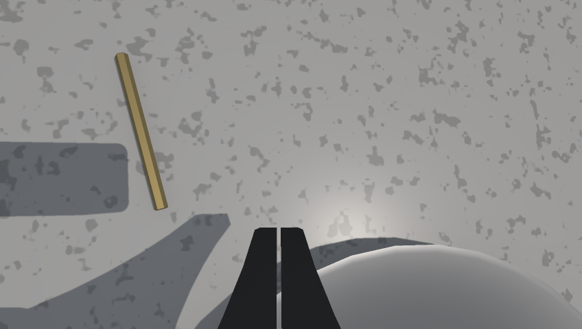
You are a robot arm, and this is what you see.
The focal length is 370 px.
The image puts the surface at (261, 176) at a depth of 152 millimeters.
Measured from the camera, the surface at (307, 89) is 161 millimeters away.
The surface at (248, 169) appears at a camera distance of 152 millimeters.
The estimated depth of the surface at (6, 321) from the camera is 128 millimeters.
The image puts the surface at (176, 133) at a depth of 148 millimeters.
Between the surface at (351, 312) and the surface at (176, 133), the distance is 97 millimeters.
